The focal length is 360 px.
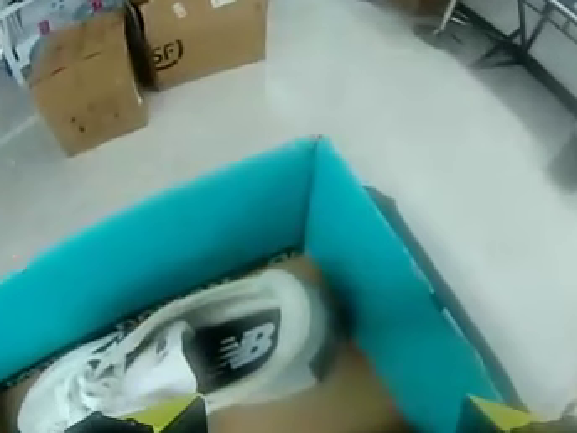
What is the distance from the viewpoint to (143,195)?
1.308m

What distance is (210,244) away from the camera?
0.833 feet

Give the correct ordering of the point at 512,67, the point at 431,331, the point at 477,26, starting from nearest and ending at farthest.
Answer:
the point at 431,331, the point at 512,67, the point at 477,26

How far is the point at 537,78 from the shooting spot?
6.388 ft

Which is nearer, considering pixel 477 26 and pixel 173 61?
pixel 173 61

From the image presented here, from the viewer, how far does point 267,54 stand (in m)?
1.802

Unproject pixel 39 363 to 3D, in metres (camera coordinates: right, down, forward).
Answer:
(-0.243, 0.123, 0.254)

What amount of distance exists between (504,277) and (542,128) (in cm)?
113.3

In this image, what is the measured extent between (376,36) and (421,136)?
2.951 ft

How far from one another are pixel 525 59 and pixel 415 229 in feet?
6.069

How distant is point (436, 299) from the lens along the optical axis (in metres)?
0.168

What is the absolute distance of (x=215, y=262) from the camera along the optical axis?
279 millimetres

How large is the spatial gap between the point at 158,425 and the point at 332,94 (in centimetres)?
169.5

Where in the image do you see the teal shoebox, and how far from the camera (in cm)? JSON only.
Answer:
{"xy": [116, 267], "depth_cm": 21.6}

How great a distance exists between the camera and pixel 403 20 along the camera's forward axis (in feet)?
6.976

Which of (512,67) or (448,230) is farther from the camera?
(512,67)

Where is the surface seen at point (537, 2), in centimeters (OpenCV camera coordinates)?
(158.6, -157.4, 165.4)

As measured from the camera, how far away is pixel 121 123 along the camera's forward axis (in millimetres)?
1432
